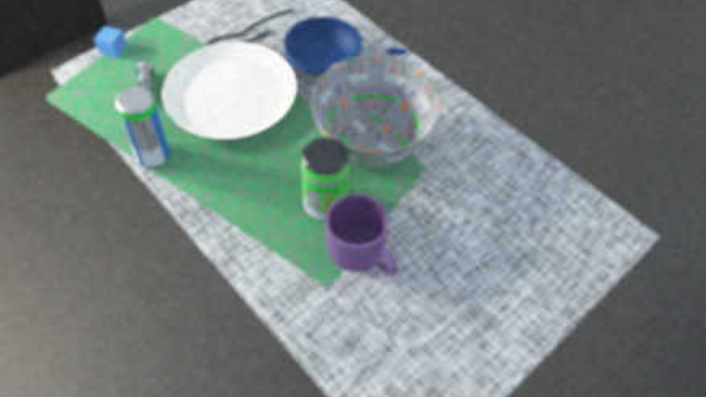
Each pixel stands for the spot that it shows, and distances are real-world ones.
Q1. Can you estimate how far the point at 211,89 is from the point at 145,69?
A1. 5 in

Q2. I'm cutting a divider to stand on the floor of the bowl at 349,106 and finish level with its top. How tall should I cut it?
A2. 4 in

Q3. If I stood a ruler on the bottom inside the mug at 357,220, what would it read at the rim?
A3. 3 in

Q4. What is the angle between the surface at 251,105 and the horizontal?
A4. 0°

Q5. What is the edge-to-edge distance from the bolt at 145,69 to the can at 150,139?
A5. 3 in

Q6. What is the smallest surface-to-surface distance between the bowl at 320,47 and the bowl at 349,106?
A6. 2 in

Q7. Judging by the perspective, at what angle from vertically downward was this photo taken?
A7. 34°

